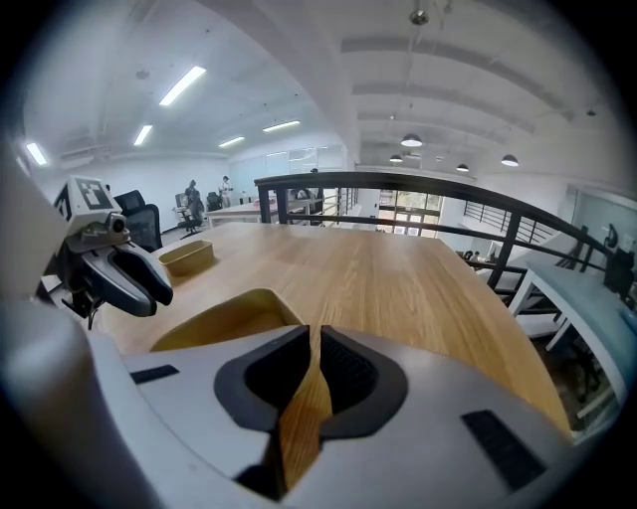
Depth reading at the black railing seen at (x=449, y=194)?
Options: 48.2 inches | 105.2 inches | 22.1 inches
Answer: 22.1 inches
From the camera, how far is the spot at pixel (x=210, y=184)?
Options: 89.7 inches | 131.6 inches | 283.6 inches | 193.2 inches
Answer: 193.2 inches
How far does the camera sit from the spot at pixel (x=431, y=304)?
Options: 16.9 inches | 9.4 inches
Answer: 9.4 inches
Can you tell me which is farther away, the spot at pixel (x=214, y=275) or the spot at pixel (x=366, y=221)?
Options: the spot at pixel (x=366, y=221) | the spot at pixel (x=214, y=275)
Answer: the spot at pixel (x=366, y=221)
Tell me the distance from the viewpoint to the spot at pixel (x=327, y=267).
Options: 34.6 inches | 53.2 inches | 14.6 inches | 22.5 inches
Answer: 14.6 inches
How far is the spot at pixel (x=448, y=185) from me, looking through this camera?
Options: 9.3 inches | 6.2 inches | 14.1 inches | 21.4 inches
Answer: 21.4 inches
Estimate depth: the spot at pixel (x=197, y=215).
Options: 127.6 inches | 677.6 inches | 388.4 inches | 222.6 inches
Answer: 127.6 inches
